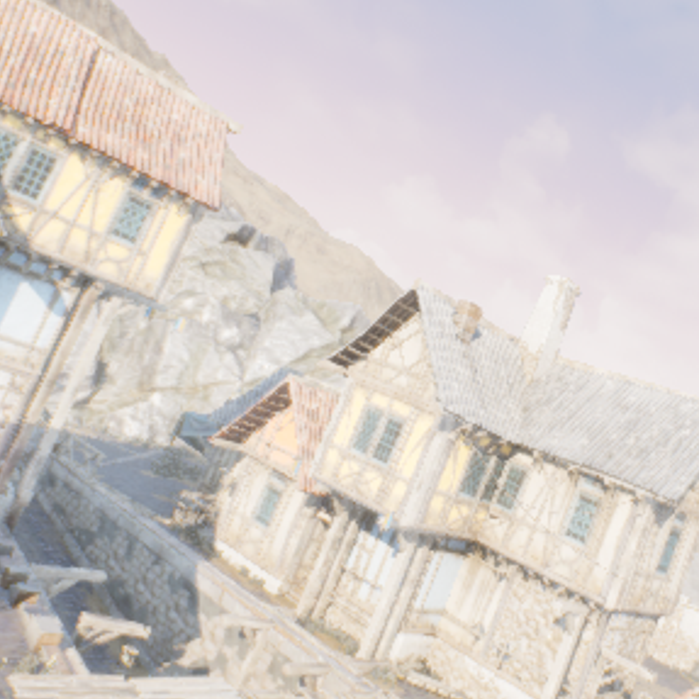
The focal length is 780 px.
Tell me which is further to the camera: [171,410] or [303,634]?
[171,410]

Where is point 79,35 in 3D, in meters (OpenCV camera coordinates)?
(-6.93, -8.45, 23.04)

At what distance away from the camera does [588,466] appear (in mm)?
19657

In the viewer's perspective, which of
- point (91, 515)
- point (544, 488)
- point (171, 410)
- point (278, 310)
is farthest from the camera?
point (278, 310)

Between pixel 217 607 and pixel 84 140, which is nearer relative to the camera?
pixel 84 140

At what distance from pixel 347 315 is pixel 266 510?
34.3m

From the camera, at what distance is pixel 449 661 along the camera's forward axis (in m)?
21.7

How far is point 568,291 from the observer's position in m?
24.0

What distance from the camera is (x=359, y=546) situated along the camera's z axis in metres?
23.6

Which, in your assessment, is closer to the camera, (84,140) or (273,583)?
(84,140)

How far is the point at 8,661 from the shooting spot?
49.9 feet

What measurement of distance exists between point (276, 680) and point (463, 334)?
10.3m

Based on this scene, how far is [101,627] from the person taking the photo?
61.2 feet

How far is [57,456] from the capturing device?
32914 mm

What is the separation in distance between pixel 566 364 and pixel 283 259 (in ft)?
184

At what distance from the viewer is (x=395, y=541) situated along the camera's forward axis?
22687 millimetres

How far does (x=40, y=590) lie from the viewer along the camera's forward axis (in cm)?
1913

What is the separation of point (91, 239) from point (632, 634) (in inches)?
701

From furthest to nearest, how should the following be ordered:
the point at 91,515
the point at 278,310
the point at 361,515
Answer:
1. the point at 278,310
2. the point at 91,515
3. the point at 361,515

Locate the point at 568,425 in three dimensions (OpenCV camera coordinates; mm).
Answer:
(6315, 2189, 21447)

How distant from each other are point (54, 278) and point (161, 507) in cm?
1155

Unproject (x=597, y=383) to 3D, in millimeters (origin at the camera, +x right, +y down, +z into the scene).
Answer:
(7574, 1068, 22580)

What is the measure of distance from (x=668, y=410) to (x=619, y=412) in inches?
54.0
